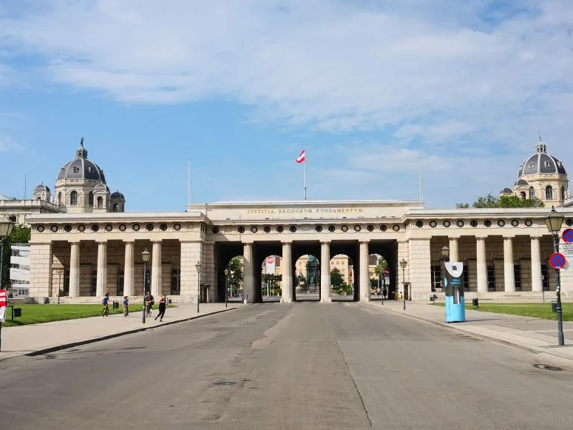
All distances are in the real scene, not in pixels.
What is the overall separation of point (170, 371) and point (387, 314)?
125 ft

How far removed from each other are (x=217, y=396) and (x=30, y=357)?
36.1 feet

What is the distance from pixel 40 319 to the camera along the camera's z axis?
144ft

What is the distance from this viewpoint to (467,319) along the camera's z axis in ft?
139

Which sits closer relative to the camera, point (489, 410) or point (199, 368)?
point (489, 410)

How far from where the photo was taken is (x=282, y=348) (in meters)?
23.9

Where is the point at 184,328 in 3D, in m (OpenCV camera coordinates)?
(-5.37, 6.00, 39.03)

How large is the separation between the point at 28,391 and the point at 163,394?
2.81m

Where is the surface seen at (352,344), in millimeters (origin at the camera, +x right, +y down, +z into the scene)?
(2312, 4547, 25688)

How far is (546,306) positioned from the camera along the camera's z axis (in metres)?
61.3

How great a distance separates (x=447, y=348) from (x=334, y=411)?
43.8 ft

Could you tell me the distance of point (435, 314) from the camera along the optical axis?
51.8 m

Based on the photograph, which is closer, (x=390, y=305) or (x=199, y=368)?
(x=199, y=368)

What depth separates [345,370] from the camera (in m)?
17.5

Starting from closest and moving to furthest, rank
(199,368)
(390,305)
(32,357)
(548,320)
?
1. (199,368)
2. (32,357)
3. (548,320)
4. (390,305)

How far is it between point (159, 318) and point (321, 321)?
11.3 m

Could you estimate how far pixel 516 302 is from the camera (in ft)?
257

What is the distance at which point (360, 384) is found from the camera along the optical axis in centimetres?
1490

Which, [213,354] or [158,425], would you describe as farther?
[213,354]

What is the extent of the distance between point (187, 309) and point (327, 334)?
3828 centimetres

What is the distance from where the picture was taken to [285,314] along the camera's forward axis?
2249 inches

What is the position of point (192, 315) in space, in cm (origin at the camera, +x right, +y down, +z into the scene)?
(-684, 738, 5395)

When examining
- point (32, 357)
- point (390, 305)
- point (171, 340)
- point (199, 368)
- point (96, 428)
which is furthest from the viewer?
point (390, 305)
